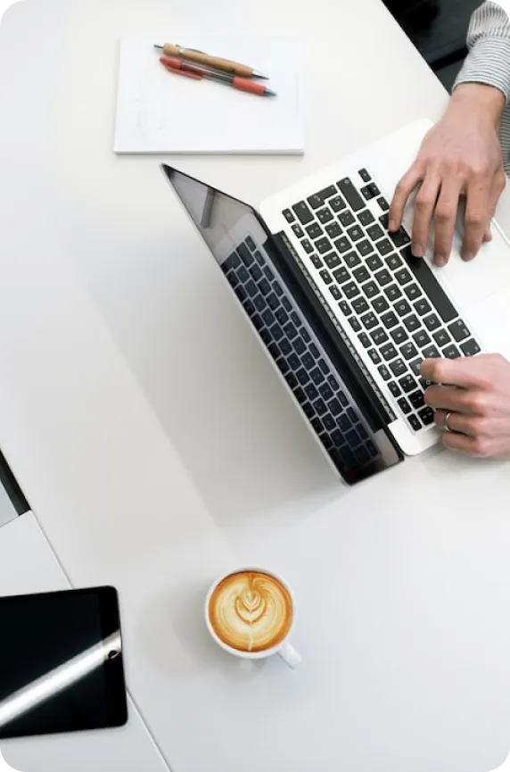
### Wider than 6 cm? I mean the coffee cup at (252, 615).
yes

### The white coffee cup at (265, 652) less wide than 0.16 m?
yes

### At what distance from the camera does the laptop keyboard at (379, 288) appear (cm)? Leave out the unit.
110.4

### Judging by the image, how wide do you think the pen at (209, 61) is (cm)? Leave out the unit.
1.2

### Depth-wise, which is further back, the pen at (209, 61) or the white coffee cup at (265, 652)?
pen

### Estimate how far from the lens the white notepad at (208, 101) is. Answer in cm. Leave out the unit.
119.2

